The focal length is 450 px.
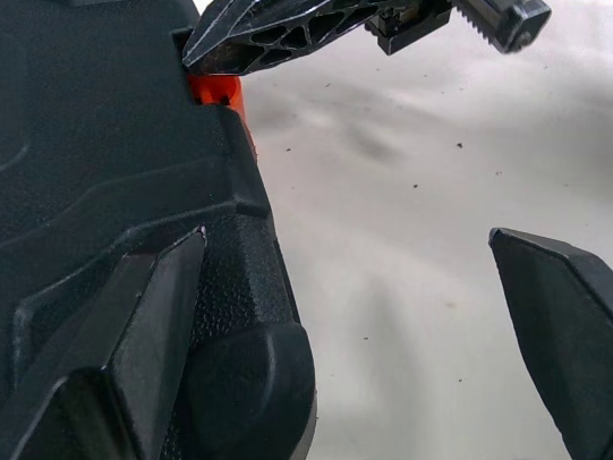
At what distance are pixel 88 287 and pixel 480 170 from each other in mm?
162

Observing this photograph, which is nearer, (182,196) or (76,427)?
(76,427)

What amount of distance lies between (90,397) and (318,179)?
0.137 metres

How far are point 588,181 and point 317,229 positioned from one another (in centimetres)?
12.7

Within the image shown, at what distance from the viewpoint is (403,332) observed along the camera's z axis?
154mm

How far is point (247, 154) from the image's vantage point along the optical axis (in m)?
0.125

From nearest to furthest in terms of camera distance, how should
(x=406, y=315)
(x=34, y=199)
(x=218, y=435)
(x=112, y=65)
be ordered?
1. (x=218, y=435)
2. (x=34, y=199)
3. (x=112, y=65)
4. (x=406, y=315)

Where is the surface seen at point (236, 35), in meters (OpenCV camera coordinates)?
(-0.021, -0.058, 0.131)

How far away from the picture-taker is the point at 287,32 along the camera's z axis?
0.135 meters

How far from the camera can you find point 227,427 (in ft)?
0.298

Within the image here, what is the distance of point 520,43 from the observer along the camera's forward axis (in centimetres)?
11.9

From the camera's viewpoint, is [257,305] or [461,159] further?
[461,159]

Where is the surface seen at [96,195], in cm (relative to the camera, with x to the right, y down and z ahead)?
(-5.2, -0.9, 11.2)

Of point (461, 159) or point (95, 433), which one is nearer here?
point (95, 433)

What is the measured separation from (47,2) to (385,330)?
0.157 metres

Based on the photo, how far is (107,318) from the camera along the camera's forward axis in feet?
0.219

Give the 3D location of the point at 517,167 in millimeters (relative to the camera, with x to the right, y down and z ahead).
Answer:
(95, -28, 199)

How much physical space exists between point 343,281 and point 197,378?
7.8cm

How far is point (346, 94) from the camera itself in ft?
0.702

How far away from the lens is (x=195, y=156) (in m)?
0.119

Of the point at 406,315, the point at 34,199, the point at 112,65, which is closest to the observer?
the point at 34,199

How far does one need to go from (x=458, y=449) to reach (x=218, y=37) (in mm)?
143

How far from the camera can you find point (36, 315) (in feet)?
0.317
